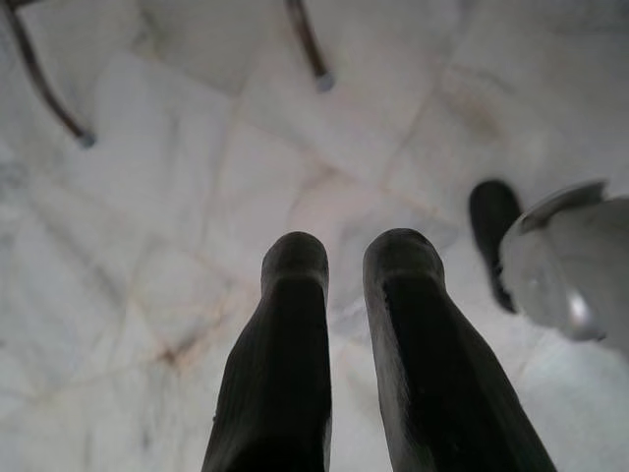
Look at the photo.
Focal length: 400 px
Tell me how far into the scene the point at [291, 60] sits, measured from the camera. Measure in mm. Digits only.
606
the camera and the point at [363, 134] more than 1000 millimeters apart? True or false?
False.
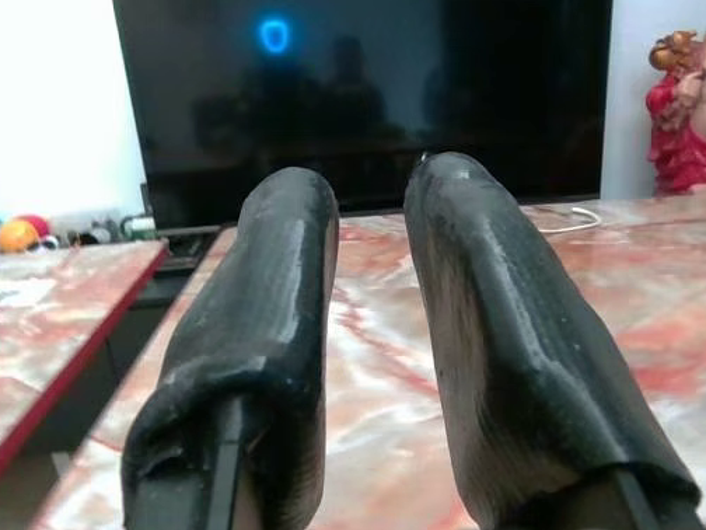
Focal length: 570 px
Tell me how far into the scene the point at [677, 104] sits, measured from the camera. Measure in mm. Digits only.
1203
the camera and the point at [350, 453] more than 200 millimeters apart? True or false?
True.
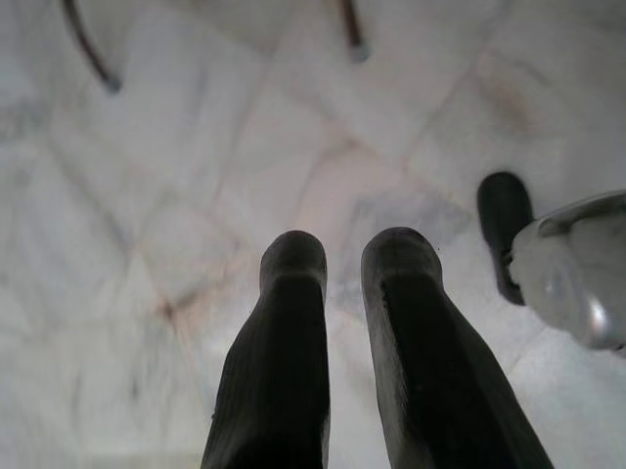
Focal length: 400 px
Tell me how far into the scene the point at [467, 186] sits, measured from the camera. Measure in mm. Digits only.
575
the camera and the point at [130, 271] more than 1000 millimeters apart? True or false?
False.
